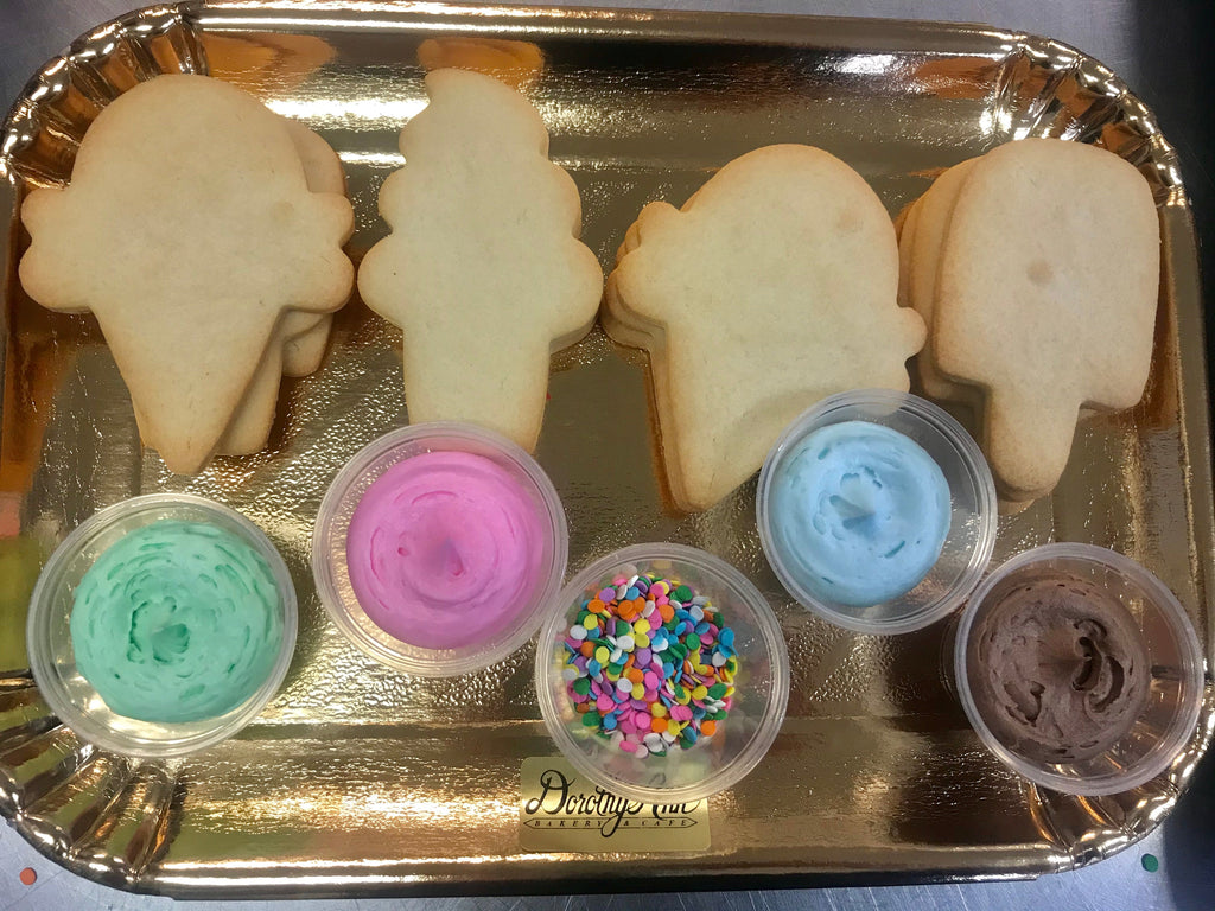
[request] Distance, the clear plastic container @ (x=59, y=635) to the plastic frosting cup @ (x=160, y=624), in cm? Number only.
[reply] 4
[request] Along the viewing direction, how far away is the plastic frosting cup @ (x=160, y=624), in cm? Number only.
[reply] 30
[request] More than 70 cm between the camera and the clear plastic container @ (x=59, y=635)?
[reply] Nope.
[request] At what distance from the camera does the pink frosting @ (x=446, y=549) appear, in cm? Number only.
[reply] 31
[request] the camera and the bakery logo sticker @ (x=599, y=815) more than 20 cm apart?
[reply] Yep.
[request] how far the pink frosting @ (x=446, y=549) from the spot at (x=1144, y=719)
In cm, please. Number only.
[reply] 21
